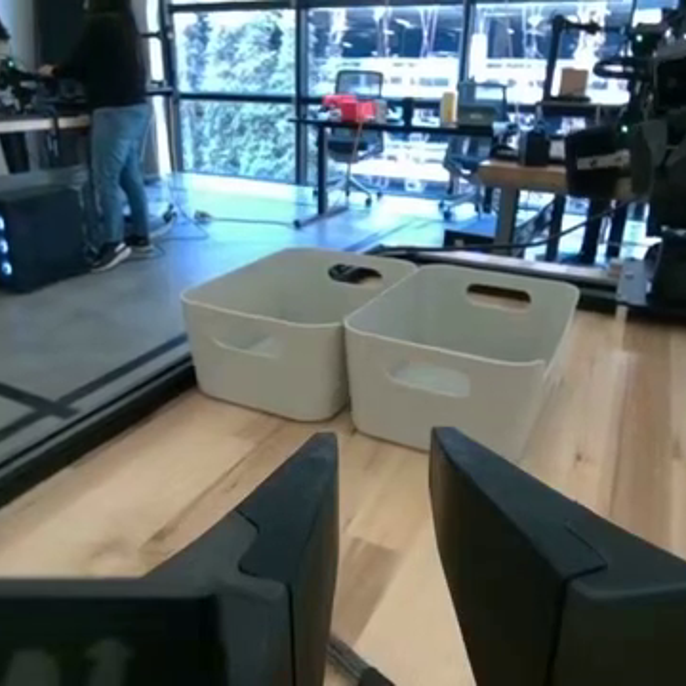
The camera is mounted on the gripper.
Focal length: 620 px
Q: What's the distance between the gripper's fingertips and the white bin at column 286, row 351? Roughly is fine.
A: 331 millimeters
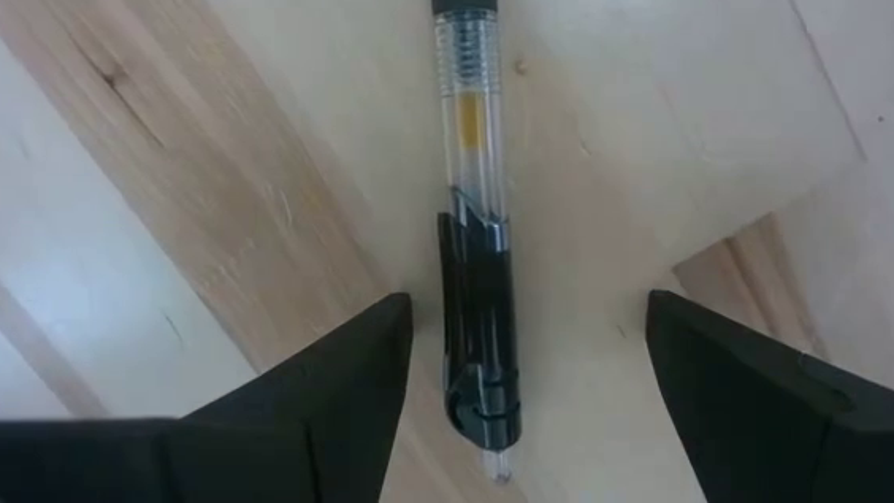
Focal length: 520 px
Q: What's the distance between the gripper's fingertips and the pen at column 479, row 370? Roughly is fine.
A: 17 millimeters
